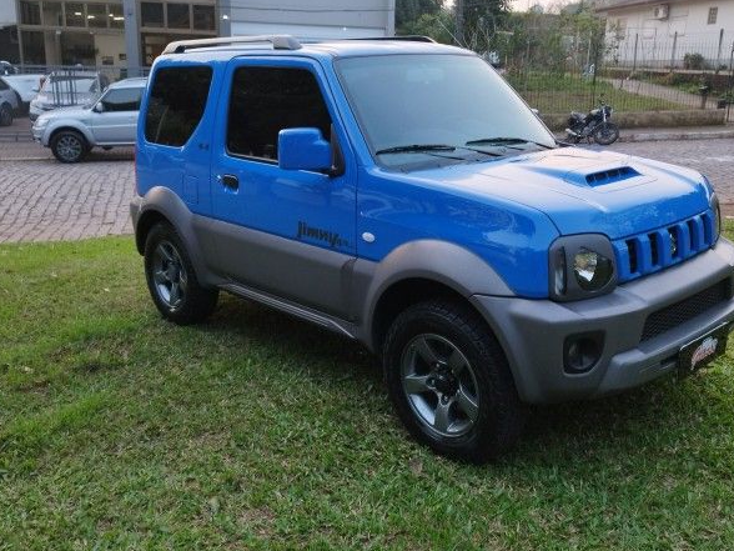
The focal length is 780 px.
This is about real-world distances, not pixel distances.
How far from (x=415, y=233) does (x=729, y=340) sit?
2.53 metres

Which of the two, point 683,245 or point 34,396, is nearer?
point 683,245

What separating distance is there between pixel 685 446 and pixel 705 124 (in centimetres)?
2068

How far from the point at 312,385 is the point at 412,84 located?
186cm

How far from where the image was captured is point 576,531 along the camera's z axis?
10.7ft

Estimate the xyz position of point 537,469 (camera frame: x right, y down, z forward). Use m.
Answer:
(0.81, 0.92, 3.67)

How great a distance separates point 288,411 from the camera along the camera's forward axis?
4329 millimetres

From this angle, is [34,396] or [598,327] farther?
[34,396]

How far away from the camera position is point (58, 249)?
8412 mm

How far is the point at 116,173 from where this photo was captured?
15.2 metres

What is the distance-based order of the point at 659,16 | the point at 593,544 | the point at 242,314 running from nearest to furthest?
1. the point at 593,544
2. the point at 242,314
3. the point at 659,16

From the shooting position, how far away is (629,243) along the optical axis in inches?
137

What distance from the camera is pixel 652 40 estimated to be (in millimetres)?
38333

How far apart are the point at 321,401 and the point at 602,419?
1.55 meters

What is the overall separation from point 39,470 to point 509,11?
35220 millimetres

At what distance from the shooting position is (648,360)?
339 cm

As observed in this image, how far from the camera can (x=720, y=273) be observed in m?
3.87

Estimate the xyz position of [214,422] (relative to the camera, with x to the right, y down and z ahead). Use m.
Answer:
(-0.82, 0.79, 4.23)

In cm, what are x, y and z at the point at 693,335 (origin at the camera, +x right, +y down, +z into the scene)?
(154, 28, 364)

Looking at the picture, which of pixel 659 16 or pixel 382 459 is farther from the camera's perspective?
pixel 659 16

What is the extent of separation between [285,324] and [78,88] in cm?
1698

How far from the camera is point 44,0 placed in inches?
1282

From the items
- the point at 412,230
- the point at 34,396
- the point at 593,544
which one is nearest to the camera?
the point at 593,544
